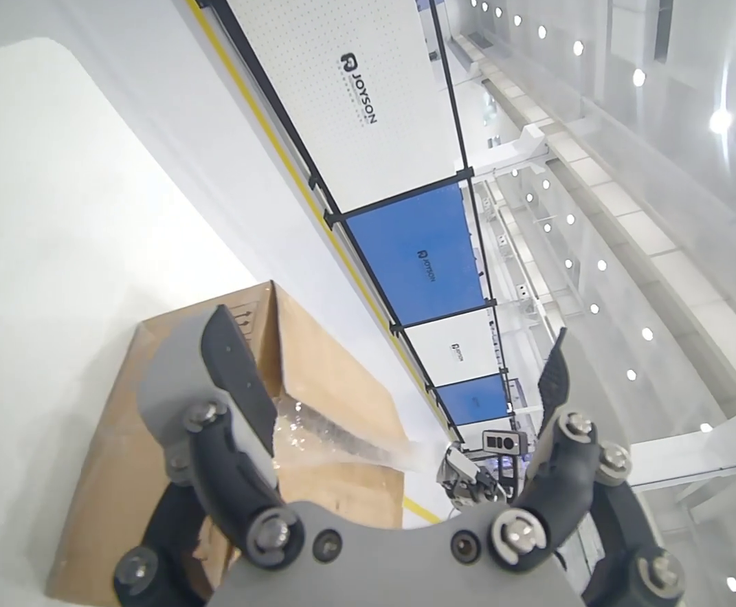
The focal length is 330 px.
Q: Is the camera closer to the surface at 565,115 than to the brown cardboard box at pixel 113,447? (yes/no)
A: no
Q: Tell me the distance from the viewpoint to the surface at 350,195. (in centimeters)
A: 252.6 cm
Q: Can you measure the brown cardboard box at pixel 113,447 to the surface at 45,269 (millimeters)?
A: 160 mm
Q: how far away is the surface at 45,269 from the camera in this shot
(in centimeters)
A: 28.5 cm
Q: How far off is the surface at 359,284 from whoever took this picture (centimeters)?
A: 304.6 cm
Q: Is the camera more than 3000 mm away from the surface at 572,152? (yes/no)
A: yes
